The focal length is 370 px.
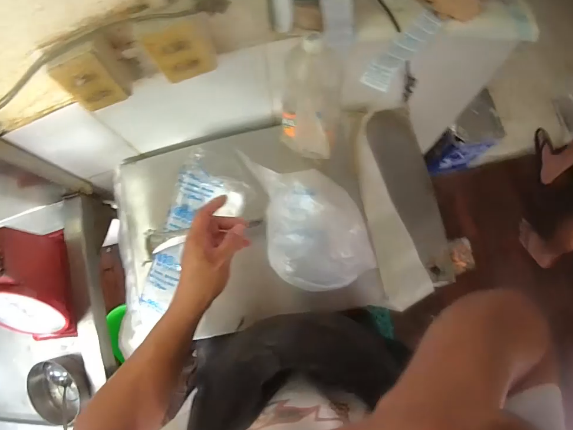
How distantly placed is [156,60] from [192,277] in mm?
280

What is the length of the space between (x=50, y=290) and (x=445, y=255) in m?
0.856

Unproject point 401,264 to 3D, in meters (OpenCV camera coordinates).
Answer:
(0.244, 0.101, 0.737)

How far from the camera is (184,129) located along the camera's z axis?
2.303 feet

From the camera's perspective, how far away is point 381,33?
51.5cm

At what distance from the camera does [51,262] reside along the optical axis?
676 mm

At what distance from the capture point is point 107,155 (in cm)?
71.0

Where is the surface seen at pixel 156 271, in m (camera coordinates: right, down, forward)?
(-0.245, 0.109, 0.656)

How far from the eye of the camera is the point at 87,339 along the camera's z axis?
688mm

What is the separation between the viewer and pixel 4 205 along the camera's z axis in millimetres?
751

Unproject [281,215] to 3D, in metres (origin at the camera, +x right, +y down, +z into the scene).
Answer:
(-0.006, 0.000, 0.405)

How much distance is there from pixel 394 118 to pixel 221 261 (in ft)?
1.816

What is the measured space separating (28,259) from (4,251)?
6.9 cm

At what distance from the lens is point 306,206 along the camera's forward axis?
38.1 cm

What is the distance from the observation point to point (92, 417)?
352mm

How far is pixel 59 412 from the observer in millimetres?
651

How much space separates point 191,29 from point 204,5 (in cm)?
4.9
